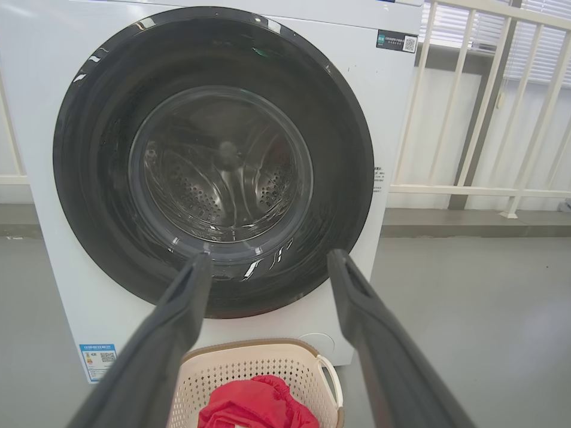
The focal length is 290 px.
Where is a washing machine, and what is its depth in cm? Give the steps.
Location: (209, 109)
Edges: (32, 190), (386, 190)
Apparent size = 386 − 32 = 354 px
Physical size ≈ 60.1 cm
Depth = focal length × physical size / apparent size = 290 × 60.1 / 354 = 49.2 cm
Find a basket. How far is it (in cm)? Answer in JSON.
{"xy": [216, 365], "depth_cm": 60.7}
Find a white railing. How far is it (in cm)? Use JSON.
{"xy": [517, 190], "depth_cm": 169.2}
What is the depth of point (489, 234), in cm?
162.6
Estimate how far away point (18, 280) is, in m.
1.01
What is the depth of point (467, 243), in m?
1.52
